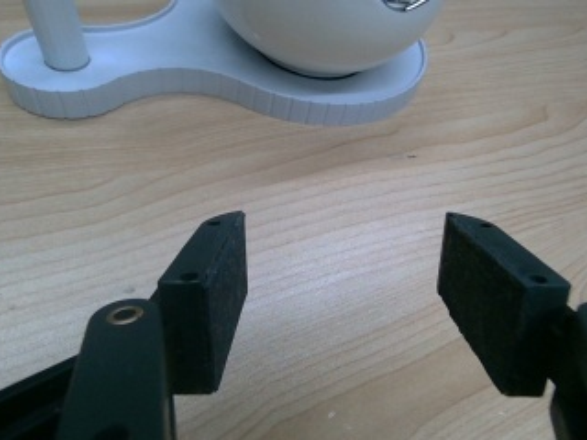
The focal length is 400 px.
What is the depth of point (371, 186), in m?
0.206
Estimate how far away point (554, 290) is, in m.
0.067
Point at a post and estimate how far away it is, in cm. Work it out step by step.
Position in the image: (59, 30)
Edge pixels: (37, 39), (81, 25)
Size in the image = √((81 - 37)² + (39 - 25)²) = 46 px
Actual size ≈ 2.0 cm
Depth = focal length × actual size / size in the image = 400 × 2.0 / 46 = 17.4 cm
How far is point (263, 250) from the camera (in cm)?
17.1
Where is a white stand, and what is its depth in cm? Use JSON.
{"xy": [195, 77], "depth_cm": 21.4}
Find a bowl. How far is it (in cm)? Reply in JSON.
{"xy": [327, 30], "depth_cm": 17.8}
